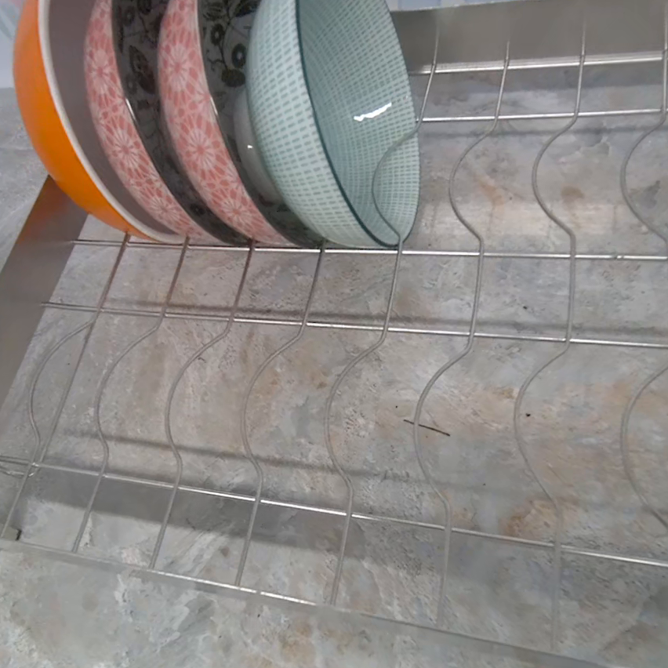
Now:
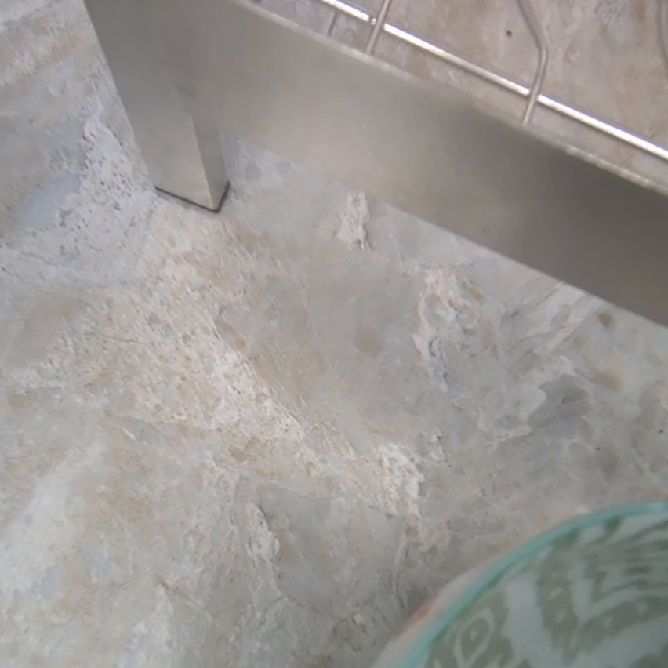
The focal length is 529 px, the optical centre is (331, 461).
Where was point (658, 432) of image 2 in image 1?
[258, 615]
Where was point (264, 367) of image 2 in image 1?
[33, 633]
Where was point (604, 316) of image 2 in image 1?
[223, 549]
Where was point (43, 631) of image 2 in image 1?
out of view
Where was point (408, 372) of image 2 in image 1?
[110, 615]
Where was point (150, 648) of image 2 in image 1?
out of view
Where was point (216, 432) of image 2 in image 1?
out of view
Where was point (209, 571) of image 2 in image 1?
out of view
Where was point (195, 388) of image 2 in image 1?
out of view
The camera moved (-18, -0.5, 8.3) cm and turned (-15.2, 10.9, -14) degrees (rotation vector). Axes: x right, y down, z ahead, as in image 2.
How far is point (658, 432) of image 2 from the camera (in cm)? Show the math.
Match in image 1: (258, 615)
Lens distortion: small, but non-square pixels can throw off triangulation
Depth ≈ 15.2 cm
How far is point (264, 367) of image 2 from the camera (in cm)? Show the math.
Match in image 1: (33, 633)
Lens distortion: small, but non-square pixels can throw off triangulation
Depth ≈ 14.9 cm
